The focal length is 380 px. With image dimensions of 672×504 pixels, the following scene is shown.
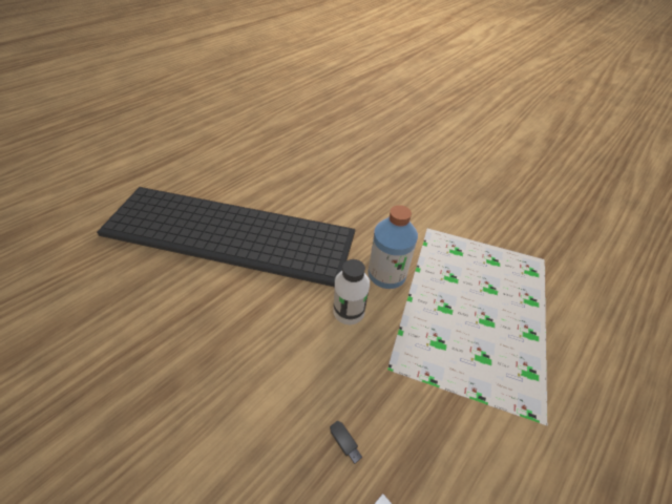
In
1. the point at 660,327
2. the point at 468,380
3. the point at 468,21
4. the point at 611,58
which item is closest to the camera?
the point at 468,380

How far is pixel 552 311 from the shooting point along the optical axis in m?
0.593

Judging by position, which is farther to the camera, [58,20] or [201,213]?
[58,20]

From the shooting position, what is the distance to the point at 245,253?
2.055ft

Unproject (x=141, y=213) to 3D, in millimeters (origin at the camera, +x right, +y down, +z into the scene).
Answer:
(-353, -69, 680)

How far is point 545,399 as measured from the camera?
0.499 metres

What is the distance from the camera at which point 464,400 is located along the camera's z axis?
494mm

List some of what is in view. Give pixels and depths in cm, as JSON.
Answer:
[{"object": "keyboard", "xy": [232, 235], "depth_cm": 65.2}, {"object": "bottle", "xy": [393, 249], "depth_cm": 53.9}]

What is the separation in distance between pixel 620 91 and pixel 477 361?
42.68 inches

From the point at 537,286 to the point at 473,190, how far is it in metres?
0.251

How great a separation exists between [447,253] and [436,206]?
0.412 feet

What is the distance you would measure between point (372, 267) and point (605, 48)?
1.404 metres

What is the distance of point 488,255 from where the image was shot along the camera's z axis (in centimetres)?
66.6

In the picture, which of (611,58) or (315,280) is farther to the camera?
(611,58)

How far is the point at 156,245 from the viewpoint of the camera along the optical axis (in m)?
0.638

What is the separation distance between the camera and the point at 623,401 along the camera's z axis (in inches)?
19.74

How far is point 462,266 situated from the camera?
648mm

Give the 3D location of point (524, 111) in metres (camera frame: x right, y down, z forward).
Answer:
(0.512, -0.381, 1.020)
